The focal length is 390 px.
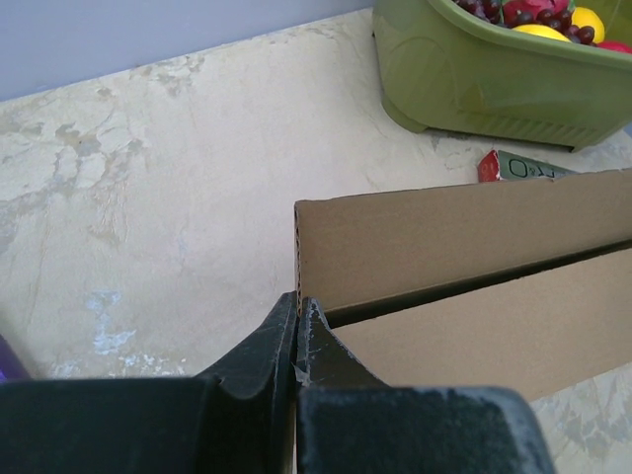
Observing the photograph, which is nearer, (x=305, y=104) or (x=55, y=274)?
(x=55, y=274)

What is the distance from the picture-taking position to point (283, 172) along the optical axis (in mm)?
430

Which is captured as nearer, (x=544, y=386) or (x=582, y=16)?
(x=544, y=386)

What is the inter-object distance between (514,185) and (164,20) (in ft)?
1.382

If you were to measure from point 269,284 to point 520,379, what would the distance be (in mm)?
236

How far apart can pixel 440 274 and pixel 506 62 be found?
0.287 metres

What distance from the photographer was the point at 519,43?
34.9cm

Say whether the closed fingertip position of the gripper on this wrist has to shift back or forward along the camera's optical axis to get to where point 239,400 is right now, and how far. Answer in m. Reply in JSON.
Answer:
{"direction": "back", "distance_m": 0.108}

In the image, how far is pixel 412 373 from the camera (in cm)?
17.6

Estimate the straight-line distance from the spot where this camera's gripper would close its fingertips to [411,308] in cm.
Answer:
6.6

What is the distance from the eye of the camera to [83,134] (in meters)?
0.395

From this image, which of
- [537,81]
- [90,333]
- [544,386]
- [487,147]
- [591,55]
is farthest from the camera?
[487,147]

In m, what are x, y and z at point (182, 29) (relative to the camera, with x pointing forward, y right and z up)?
(0.447, -0.164, 0.247)

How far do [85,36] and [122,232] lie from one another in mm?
213

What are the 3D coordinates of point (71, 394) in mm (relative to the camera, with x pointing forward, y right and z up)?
(32, -21, -13)

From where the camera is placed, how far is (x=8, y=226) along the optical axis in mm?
341

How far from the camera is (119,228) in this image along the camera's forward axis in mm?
362

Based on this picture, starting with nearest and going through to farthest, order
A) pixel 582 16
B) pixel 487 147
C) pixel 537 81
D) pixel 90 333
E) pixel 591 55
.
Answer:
1. pixel 90 333
2. pixel 591 55
3. pixel 537 81
4. pixel 487 147
5. pixel 582 16

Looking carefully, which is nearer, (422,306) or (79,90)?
(422,306)

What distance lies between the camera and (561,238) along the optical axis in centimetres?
22.6

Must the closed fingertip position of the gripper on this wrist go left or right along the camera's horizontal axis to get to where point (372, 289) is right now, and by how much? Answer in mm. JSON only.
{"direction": "right", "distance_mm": 32}

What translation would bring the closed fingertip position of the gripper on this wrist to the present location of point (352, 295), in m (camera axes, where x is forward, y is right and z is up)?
(0.032, 0.022, -0.001)

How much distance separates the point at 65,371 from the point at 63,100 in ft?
0.934

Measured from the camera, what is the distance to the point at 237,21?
1.580ft

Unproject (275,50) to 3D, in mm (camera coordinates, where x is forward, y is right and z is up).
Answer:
(508, -63, 251)

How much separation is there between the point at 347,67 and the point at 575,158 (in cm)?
35.2

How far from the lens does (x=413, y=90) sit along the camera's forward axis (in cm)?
44.1
